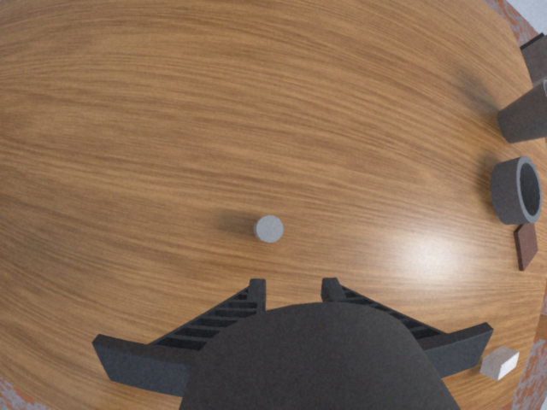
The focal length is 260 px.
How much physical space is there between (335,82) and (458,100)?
0.657ft

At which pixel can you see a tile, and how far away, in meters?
(525, 244), 0.270 meters

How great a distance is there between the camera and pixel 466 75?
0.963 ft

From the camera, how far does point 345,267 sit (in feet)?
0.760

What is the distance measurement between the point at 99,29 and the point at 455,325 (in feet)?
1.918

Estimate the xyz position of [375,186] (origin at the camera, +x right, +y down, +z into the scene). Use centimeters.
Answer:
(10.2, -1.8, 24.5)

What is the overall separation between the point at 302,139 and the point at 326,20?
17.4cm

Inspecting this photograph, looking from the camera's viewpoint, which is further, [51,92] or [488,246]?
[488,246]

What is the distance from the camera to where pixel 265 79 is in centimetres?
24.0

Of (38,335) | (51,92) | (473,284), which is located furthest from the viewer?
(473,284)

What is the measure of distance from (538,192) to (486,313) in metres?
0.197

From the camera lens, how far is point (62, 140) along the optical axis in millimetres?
203

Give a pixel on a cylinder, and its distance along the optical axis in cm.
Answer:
[268,229], 19.4 cm

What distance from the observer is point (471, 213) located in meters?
0.263

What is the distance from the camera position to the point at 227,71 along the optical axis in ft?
0.772

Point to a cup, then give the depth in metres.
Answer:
(526, 116), 0.233 metres

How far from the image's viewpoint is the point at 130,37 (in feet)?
0.735

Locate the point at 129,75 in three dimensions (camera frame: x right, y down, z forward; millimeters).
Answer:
(-152, -137, 220)

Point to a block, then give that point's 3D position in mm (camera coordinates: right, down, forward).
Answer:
[499, 362], at (325, 227, 219)

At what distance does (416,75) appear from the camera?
27.3 cm
